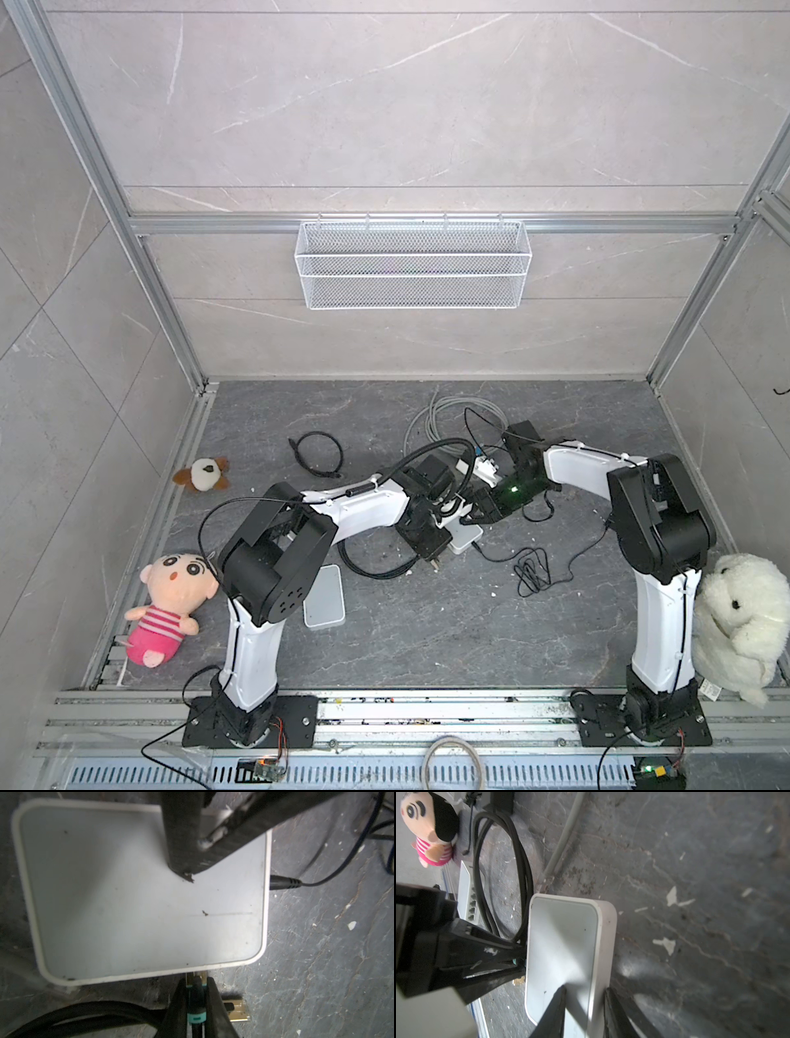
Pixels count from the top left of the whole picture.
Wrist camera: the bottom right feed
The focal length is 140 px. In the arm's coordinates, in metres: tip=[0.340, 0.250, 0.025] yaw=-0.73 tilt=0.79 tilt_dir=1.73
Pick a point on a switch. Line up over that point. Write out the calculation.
Switch: pixel (564, 945)
Going straight down, the gripper lands at: (583, 994)
Error right in the image ≈ -0.009 m
Error up in the image ≈ 0.031 m
Image right, in the arm's axes = (cos(yaw), sin(yaw)) = (cos(-0.73), sin(-0.73)) = (0.745, -0.667)
Image up, in the arm's axes = (-sin(yaw), cos(yaw)) = (0.667, 0.745)
Move = error right × image right + error up × image up = -0.009 × (0.745, -0.667) + 0.031 × (0.667, 0.745) = (0.014, 0.029) m
Target = tip + move = (0.340, 0.250) + (0.014, 0.029) = (0.354, 0.279) m
Length of the move = √(0.014² + 0.029²) = 0.032 m
Lined up already (within 0.02 m)? 0.032 ≥ 0.02, so no
